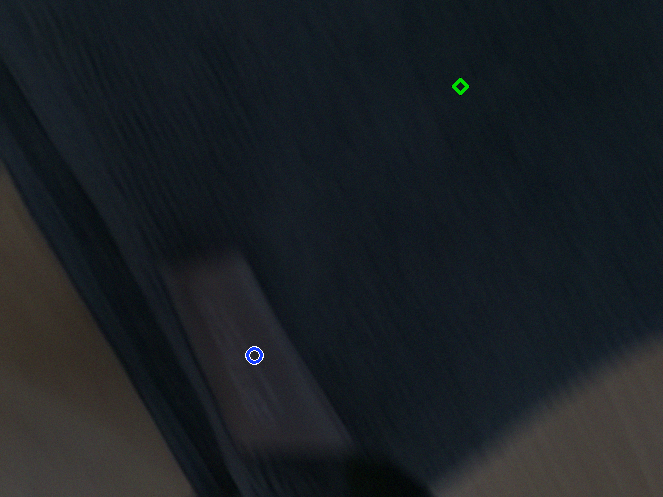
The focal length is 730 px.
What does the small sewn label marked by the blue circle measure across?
1.7 cm
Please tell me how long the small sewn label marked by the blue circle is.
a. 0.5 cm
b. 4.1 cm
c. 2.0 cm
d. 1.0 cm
b
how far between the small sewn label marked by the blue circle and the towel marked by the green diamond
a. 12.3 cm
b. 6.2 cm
b
